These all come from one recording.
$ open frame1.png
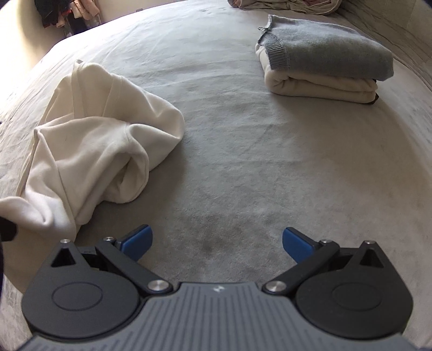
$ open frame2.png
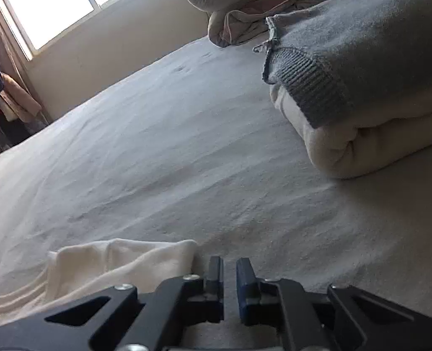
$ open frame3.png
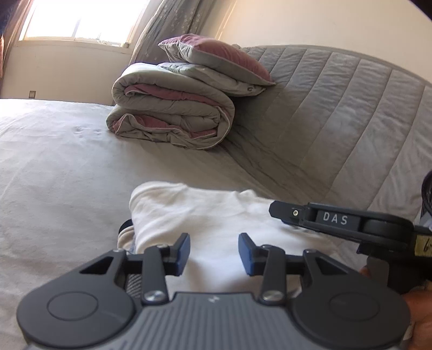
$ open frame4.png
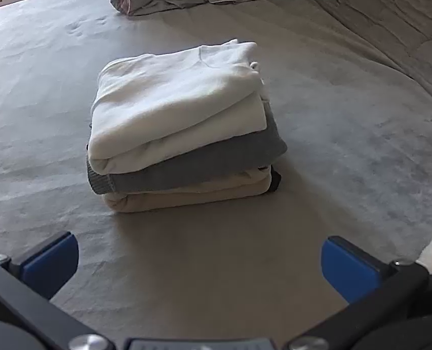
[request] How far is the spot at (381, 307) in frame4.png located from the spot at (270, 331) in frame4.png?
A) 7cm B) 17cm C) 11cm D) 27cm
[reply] D
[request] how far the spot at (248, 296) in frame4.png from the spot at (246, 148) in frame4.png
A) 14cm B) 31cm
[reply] A
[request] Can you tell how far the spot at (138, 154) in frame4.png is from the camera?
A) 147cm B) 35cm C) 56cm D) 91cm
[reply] B
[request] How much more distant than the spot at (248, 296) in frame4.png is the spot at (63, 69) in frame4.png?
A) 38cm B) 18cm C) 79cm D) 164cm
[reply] A
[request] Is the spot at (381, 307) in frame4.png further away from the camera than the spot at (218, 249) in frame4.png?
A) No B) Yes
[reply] A
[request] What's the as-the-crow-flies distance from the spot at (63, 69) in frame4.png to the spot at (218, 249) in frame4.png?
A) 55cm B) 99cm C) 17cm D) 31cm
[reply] A
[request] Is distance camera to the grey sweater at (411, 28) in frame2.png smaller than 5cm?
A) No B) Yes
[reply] A
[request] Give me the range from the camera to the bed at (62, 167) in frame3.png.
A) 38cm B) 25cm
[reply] A
